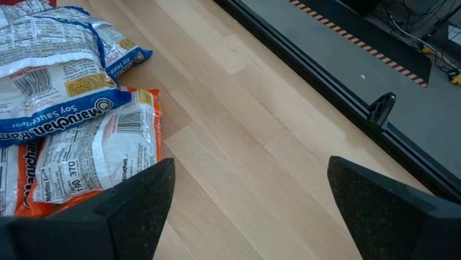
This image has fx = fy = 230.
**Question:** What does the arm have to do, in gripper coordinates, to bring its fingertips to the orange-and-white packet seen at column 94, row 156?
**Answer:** 12.3 cm left, then 3.3 cm down, then 7.5 cm forward

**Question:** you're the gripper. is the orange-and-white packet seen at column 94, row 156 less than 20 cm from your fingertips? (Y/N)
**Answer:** Y

